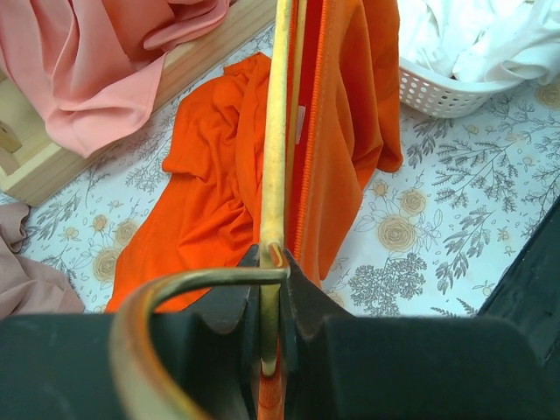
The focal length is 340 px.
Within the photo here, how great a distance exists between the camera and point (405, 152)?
402mm

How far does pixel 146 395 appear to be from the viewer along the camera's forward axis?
0.03 meters

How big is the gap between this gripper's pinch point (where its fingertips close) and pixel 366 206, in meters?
0.26

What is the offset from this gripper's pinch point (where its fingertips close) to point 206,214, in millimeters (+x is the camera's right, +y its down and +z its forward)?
(-74, -16, 242)

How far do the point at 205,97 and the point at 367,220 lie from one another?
256mm

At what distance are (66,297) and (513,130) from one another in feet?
1.78

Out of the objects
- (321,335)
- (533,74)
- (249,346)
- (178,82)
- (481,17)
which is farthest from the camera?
(178,82)

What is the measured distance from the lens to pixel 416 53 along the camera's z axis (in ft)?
1.27

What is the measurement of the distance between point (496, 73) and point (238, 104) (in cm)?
27.5

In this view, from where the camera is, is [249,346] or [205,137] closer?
[249,346]

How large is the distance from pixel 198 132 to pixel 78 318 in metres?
0.42

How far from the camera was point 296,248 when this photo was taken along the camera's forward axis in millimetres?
149

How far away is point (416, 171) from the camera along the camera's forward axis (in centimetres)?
39.3

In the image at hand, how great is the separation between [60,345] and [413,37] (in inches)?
18.39

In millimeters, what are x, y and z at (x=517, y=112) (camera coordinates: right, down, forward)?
(292, -120, 404)

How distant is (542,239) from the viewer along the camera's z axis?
356mm

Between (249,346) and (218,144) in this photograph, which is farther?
(218,144)

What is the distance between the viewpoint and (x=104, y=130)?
0.39 m

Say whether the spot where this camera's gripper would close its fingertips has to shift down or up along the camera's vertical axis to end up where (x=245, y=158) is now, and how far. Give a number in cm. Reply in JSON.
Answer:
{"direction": "up", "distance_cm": 7.6}

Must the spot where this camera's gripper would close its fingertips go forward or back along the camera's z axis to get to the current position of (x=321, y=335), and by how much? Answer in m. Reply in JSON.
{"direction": "back", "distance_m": 0.109}

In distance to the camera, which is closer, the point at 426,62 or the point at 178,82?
the point at 426,62

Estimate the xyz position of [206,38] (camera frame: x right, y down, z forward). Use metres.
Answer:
(-0.083, -0.221, 0.430)

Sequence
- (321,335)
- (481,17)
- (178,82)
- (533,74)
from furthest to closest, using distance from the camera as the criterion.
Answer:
(178,82)
(481,17)
(533,74)
(321,335)

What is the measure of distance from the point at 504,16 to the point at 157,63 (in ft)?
1.27

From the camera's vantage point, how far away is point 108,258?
39.9 cm

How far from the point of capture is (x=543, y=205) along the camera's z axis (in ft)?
1.20

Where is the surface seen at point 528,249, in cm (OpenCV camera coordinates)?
(26.7, 3.8, 35.4)
